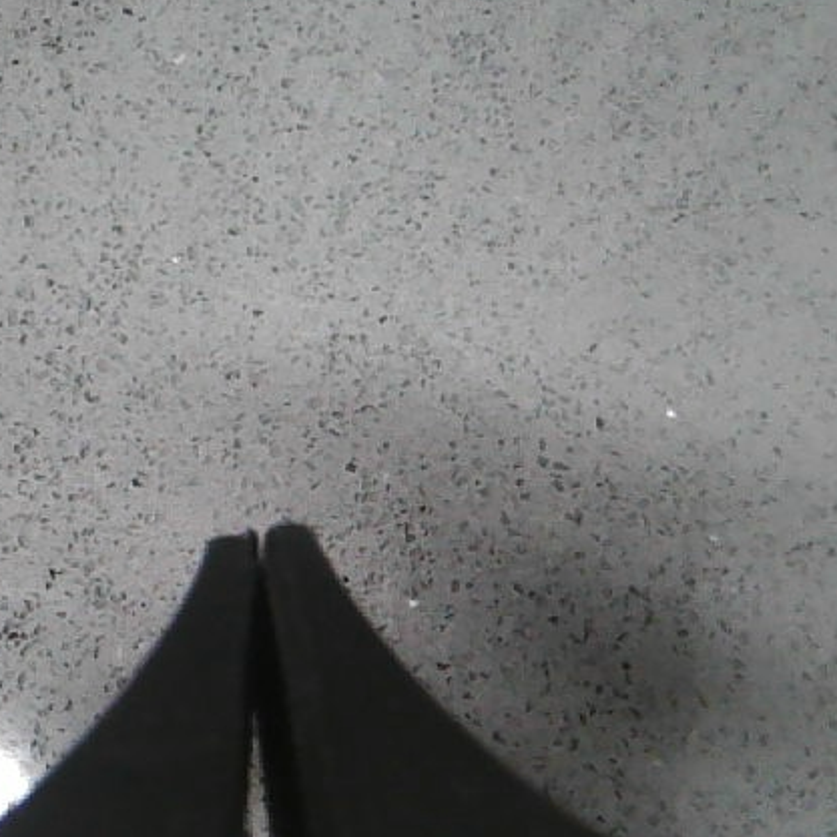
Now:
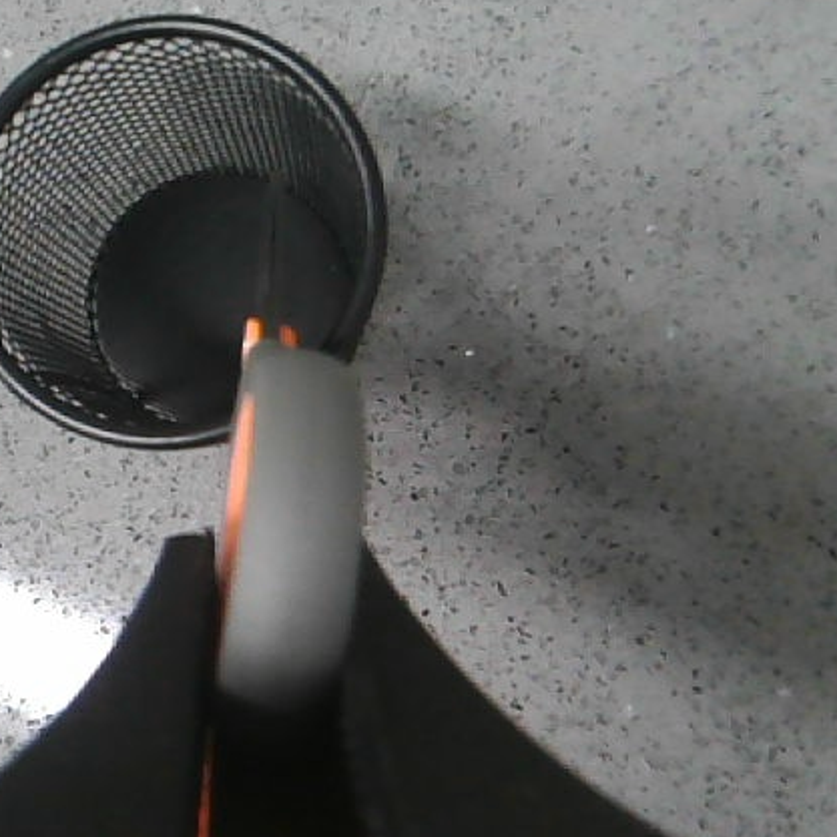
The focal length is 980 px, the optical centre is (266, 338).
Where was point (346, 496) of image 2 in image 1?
moved
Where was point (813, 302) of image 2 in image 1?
out of view
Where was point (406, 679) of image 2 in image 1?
on the gripper
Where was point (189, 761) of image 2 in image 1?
on the gripper
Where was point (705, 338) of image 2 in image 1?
out of view
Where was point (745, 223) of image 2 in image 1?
out of view
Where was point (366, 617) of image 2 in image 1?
on the gripper
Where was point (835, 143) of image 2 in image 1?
out of view
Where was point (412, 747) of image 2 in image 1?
on the gripper
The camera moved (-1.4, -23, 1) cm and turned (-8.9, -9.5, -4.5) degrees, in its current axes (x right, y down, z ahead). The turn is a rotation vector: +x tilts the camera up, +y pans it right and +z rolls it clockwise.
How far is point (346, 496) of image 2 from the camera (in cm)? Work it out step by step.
In image 1: it moved, so can't triangulate
Depth ≈ 8.1 cm
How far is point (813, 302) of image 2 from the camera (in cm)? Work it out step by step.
In image 1: out of view, so can't triangulate
Depth ≈ 27.5 cm
